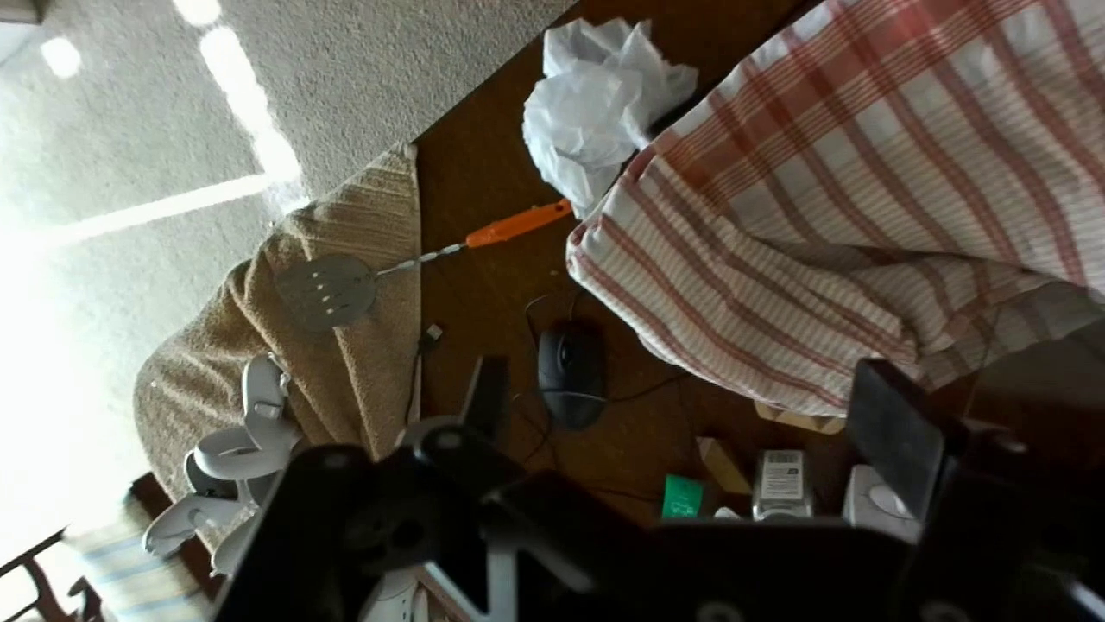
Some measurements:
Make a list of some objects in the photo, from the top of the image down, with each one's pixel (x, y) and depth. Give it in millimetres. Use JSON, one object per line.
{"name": "white plastic bag", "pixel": [600, 93], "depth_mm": 471}
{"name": "red striped cloth", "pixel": [918, 185], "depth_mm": 428}
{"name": "orange handled spatula", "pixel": [325, 293], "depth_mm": 629}
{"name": "black computer mouse", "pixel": [571, 361], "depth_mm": 550}
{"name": "brown towel", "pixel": [350, 383], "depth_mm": 658}
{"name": "wooden block", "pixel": [824, 425], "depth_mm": 529}
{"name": "wooden block", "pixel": [725, 471], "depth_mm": 558}
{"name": "white vr controller", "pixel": [231, 472], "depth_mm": 675}
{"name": "green object", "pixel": [683, 498], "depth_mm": 575}

